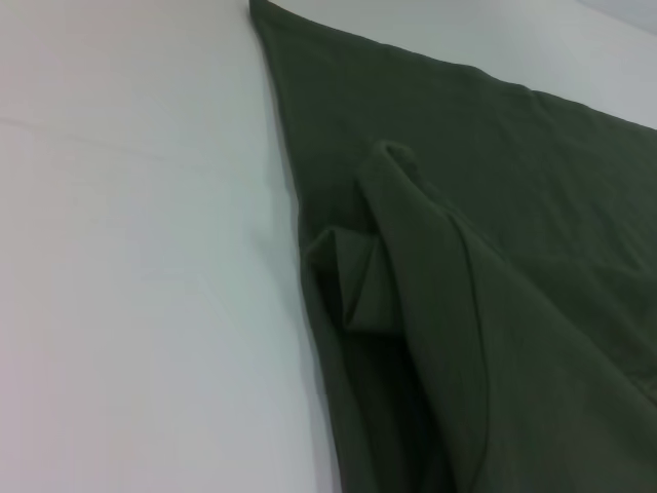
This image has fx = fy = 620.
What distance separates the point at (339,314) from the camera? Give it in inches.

The point at (339,314) sits about 10.1 in away.

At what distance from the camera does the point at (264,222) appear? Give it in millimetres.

That's 285 mm.

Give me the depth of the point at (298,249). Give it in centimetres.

28.1 cm.

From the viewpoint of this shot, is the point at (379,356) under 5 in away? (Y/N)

N.

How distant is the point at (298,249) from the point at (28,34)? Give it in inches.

I'd say 7.1 in.

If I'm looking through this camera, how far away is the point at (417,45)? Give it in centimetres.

51.9 cm.

